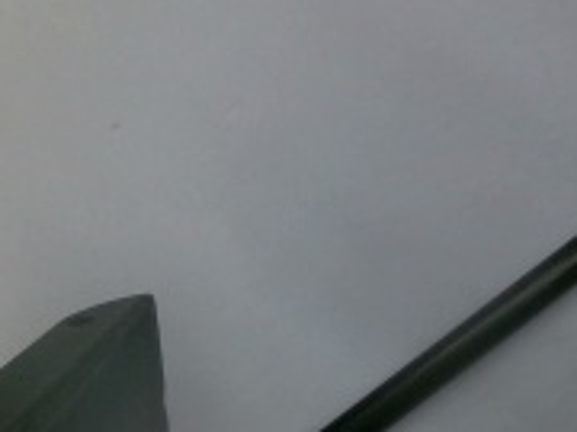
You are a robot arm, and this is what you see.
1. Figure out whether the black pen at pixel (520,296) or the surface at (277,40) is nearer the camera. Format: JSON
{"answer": "black pen at pixel (520,296)"}
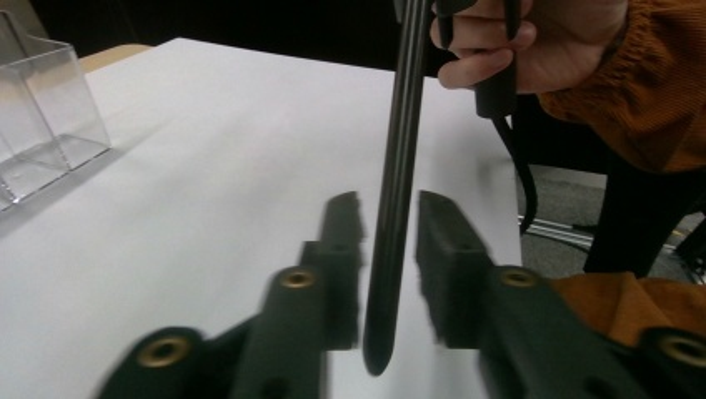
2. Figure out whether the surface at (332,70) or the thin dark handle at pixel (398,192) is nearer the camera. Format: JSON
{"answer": "thin dark handle at pixel (398,192)"}
